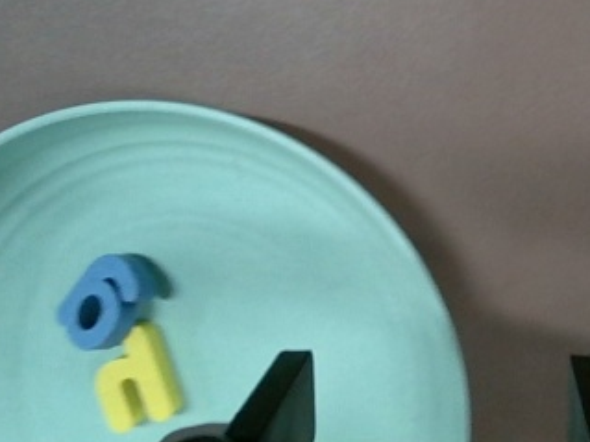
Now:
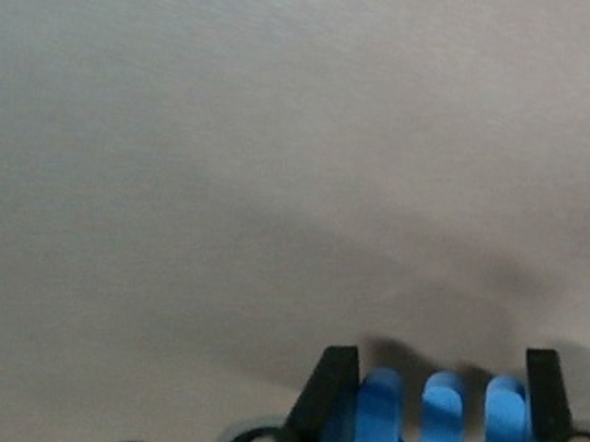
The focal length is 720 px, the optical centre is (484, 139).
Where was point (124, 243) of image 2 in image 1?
out of view
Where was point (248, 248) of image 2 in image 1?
out of view
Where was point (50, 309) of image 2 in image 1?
out of view
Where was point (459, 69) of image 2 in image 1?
out of view
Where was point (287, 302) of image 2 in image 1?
out of view
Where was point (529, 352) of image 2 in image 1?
on the gripper
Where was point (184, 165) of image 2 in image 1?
out of view
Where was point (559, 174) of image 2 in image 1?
out of view
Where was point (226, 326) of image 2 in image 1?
out of view
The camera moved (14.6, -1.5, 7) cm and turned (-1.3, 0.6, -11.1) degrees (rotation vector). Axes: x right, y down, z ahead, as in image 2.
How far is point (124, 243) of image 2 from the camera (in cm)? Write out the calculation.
Same point in image 1: out of view, so can't triangulate
Depth by eye ~ 17.1 cm
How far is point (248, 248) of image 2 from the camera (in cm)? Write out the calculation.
Same point in image 1: out of view, so can't triangulate
Depth by eye ~ 17.0 cm
